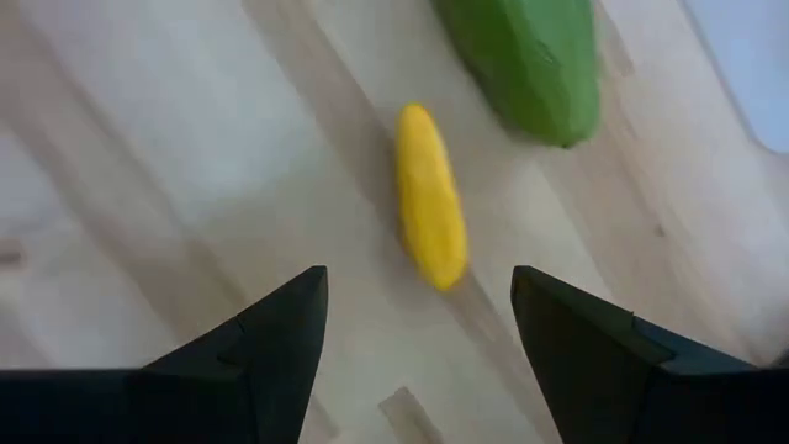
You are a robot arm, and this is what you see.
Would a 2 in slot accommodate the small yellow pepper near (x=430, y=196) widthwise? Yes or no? yes
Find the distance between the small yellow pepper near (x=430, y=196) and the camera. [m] 0.132 m
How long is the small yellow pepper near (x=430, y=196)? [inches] 2.5 in
